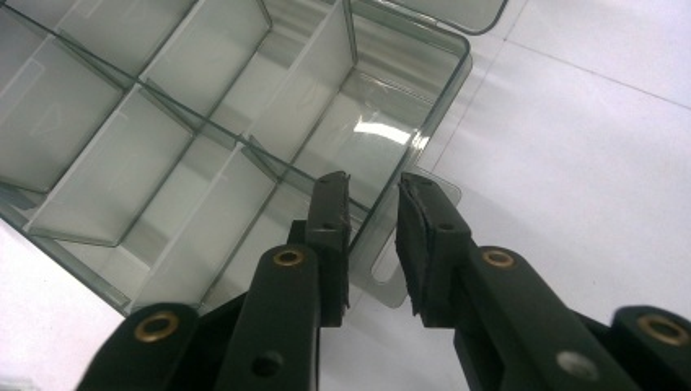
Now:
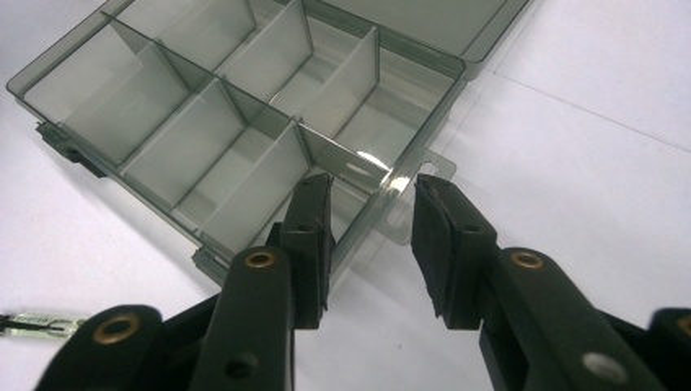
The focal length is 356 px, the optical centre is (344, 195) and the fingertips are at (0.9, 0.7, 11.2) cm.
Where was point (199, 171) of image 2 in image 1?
[145, 195]
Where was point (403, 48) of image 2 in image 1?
[383, 16]
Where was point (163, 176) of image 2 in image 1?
[101, 203]
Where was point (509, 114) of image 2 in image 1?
[525, 96]
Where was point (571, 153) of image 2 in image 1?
[605, 146]
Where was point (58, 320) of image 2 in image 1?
out of view
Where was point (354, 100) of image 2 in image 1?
[326, 91]
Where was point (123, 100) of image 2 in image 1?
[30, 114]
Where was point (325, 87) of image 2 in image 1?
[286, 80]
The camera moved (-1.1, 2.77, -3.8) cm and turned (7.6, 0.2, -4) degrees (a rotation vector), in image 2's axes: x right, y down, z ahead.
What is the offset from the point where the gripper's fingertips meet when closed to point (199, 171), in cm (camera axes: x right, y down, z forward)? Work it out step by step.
In image 1: (145, 195)
Lens distortion: small
With the camera's turn undone = (145, 195) rotated by (-7.6, -0.2, 4) degrees = (141, 228)
Shift in x = 141 - 199 = -58 px
Pixels from centre = 141 - 344 = -203 px
Depth = (focal length · move right - pixels from centre · move ahead) / shift = (356 · (-1.1) - (-203) · (-3.8)) / (-58) = (-391.6 - 771.4) / (-58) = -1163 / (-58) = 20.1 cm
Right of the camera = (x - centre x) · depth / focal length = (199 - 344) · 20.1 / 356 = -8.2 cm
Down from the camera = (y - centre y) · depth / focal length = (171 - 195) · 20.1 / 356 = -1.4 cm
Offset = (right, down, depth) - fingertips = (-8.2, -1.4, 20.1) - (0.9, 0.7, 11.2) = (-9.1, -2.1, 8.9) cm
Is that point where the fingertips would close? no
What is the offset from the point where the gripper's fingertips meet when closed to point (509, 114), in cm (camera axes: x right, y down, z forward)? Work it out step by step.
In image 1: (525, 96)
Lens distortion: small
With the camera's turn undone = (525, 96) rotated by (-7.6, -0.2, 4) degrees = (524, 158)
Shift in y = 158 - 114 = 44 px
Pixels from centre = 158 - 195 = -37 px
Depth = (focal length · move down - pixels from centre · move ahead) / shift = (356 · 2.77 - (-37) · (-3.8)) / 44 = (986.12 - 140.6) / 44 = 845.52 / 44 = 19.2 cm
Right of the camera = (x - centre x) · depth / focal length = (509 - 344) · 19.2 / 356 = 8.9 cm
Down from the camera = (y - centre y) · depth / focal length = (114 - 195) · 19.2 / 356 = -4.4 cm
Offset = (right, down, depth) - fingertips = (8.9, -4.4, 19.2) - (0.9, 0.7, 11.2) = (8.0, -5.1, 8.0) cm
Is that point where the fingertips would close? no
